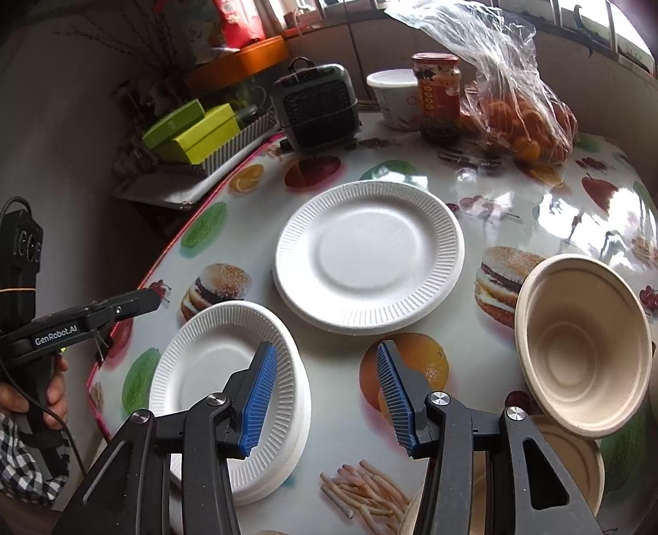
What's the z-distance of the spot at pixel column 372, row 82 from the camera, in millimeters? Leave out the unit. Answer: 338
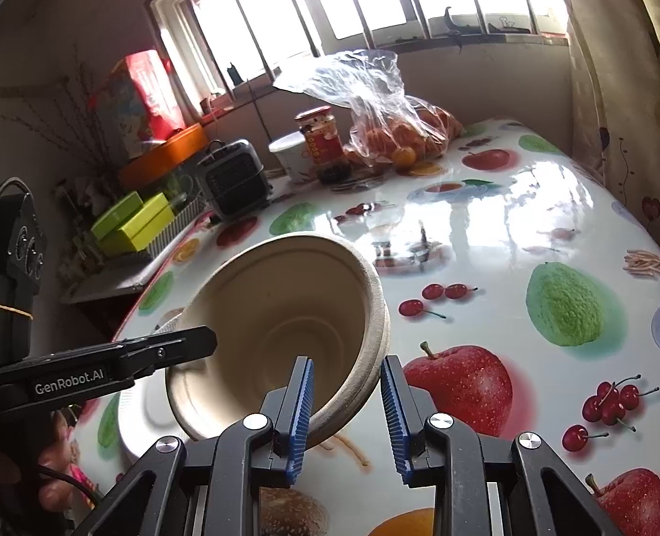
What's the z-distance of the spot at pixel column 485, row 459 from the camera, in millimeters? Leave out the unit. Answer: 59
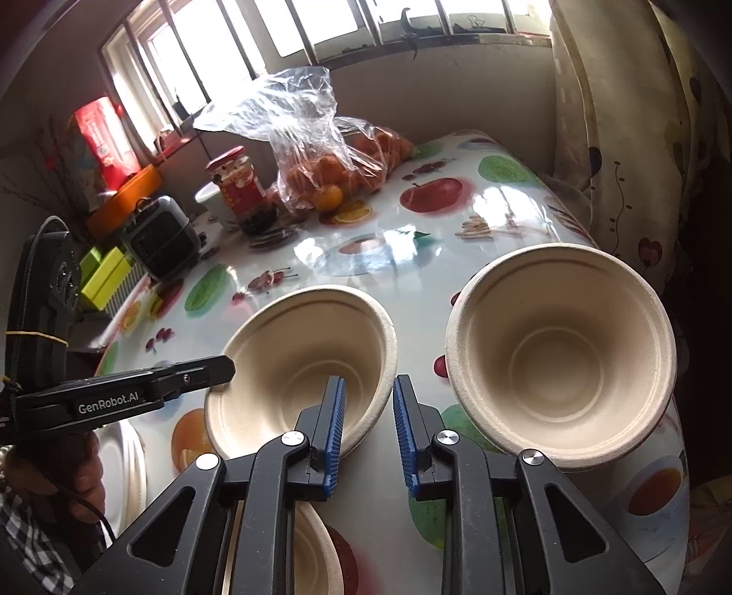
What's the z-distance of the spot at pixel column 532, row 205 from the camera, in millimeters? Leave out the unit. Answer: 246
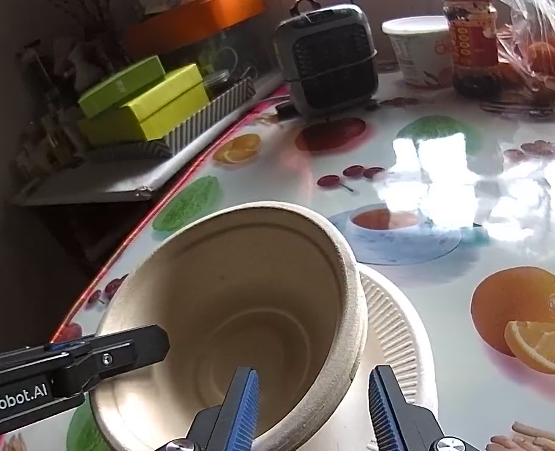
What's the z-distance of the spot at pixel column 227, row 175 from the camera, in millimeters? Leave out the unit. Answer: 420
